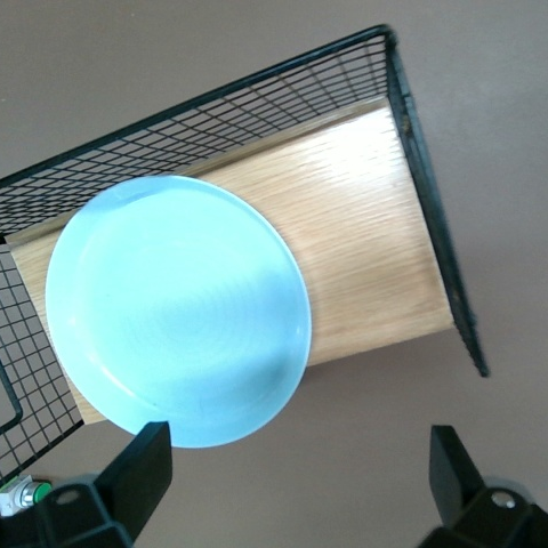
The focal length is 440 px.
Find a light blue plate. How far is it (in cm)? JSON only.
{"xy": [177, 297], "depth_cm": 30.6}
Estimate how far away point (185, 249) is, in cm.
29.8
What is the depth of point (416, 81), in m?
0.408
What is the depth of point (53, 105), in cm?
45.9
